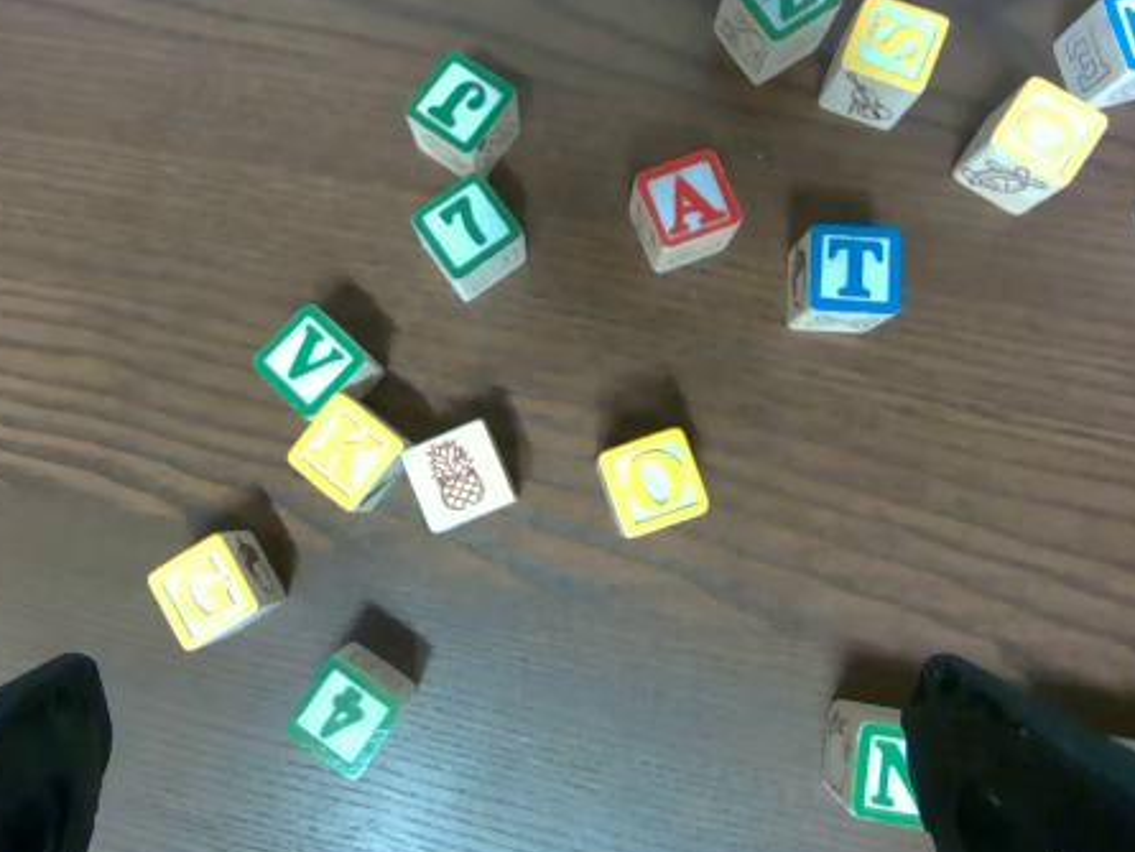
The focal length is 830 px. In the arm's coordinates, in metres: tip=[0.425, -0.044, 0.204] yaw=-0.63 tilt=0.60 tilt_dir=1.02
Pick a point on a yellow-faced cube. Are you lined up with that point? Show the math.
Yellow-faced cube: pixel (649, 470)
Spot straight below the gripper: (524, 587)
Gap right in the image ≈ 0.041 m
Gap up in the image ≈ 0.040 m
Image right, in the arm's axes = (cos(yaw), sin(yaw)) = (cos(-0.63), sin(-0.63)) = (0.808, -0.589)
Image up, in the arm's axes = (-sin(yaw), cos(yaw)) = (0.589, 0.808)
Move = gap right · image right + gap up · image up = 0.041 · (0.808, -0.589) + 0.040 · (0.589, 0.808) = (0.057, 0.008) m
New position = tip + move = (0.425, -0.044) + (0.057, 0.008) = (0.482, -0.036) m
Length of the move = √(0.057² + 0.008²) = 0.058 m
Lined up (within 0.02 m)? 0.058 ≥ 0.02, so no
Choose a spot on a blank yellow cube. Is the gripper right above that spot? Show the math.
Blank yellow cube: pixel (218, 587)
Spot straight below the gripper: (524, 587)
Gap right in the image ≈ -0.103 m
Gap up in the image ≈ 0.000 m
Image right, in the arm's axes = (cos(yaw), sin(yaw)) = (cos(-0.63), sin(-0.63)) = (0.808, -0.589)
Image up, in the arm's axes = (-sin(yaw), cos(yaw)) = (0.589, 0.808)
Move = gap right · image right + gap up · image up = -0.103 · (0.808, -0.589) + 0.000 · (0.589, 0.808) = (-0.083, 0.061) m
New position = tip + move = (0.425, -0.044) + (-0.083, 0.061) = (0.342, 0.017) m
Length of the move = √((-0.083)² + 0.061²) = 0.103 m
Lined up (within 0.02 m)? 0.103 ≥ 0.02, so no
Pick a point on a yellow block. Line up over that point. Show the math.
Yellow block: pixel (896, 31)
Spot straight below the gripper: (524, 587)
Gap right in the image ≈ 0.130 m
Gap up in the image ≈ 0.192 m
Image right, in the arm's axes = (cos(yaw), sin(yaw)) = (cos(-0.63), sin(-0.63)) = (0.808, -0.589)
Image up, in the arm's axes = (-sin(yaw), cos(yaw)) = (0.589, 0.808)
Move = gap right · image right + gap up · image up = 0.130 · (0.808, -0.589) + 0.192 · (0.589, 0.808) = (0.218, 0.079) m
New position = tip + move = (0.425, -0.044) + (0.218, 0.079) = (0.643, 0.035) m
Length of the move = √(0.218² + 0.079²) = 0.232 m
Lined up already (within 0.02 m)? 0.232 ≥ 0.02, so no
